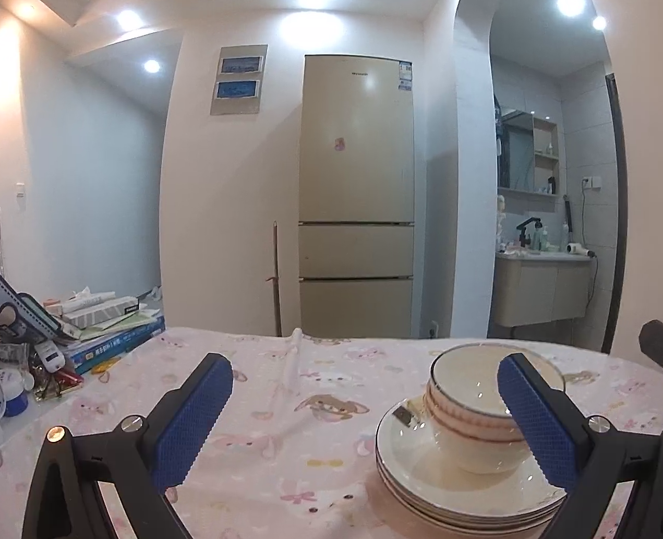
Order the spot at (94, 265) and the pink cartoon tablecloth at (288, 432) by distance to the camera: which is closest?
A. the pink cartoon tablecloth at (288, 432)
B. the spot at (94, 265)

A

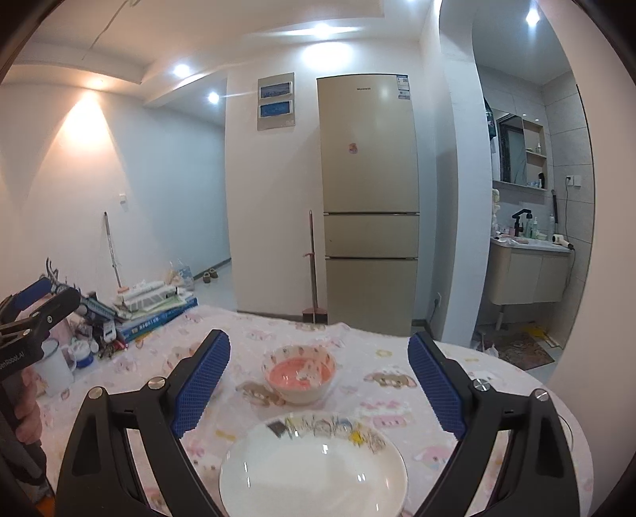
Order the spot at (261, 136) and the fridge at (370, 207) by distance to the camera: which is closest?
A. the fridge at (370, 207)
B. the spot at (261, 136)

A

